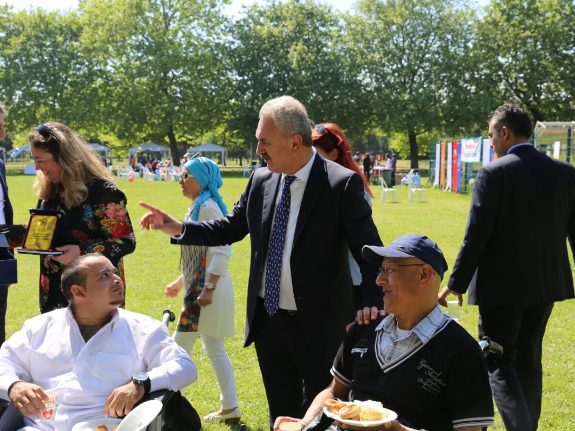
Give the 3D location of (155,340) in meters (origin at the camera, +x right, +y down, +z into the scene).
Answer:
(-0.71, 0.68, 3.29)

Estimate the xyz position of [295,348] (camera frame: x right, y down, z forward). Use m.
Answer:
(0.04, 0.71, 3.25)

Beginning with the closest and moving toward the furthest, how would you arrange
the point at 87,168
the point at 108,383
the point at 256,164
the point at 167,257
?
1. the point at 108,383
2. the point at 87,168
3. the point at 167,257
4. the point at 256,164

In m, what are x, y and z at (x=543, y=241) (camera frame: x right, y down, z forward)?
(1.71, 0.17, 4.11)

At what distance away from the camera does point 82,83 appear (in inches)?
2061

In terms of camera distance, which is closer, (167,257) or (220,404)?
(220,404)

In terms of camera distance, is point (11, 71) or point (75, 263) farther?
point (11, 71)

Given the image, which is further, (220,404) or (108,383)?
(220,404)

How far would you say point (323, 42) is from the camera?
5012 centimetres

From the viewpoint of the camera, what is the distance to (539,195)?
13.4ft

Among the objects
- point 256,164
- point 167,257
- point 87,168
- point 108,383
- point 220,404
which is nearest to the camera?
point 108,383

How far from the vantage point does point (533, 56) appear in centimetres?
4367

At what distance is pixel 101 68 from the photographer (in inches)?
2071

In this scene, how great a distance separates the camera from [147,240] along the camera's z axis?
14317 mm

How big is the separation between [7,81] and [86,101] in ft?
22.5

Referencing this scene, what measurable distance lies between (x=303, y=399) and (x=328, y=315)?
25.9 inches

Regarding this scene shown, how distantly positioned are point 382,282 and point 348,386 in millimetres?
512

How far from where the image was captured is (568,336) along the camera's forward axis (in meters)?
6.59

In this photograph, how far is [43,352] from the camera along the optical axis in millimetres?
3208

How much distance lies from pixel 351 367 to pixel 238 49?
49.9 metres

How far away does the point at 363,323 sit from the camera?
8.99ft

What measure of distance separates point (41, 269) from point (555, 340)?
5.19 m

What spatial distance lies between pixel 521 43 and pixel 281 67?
18.0 m
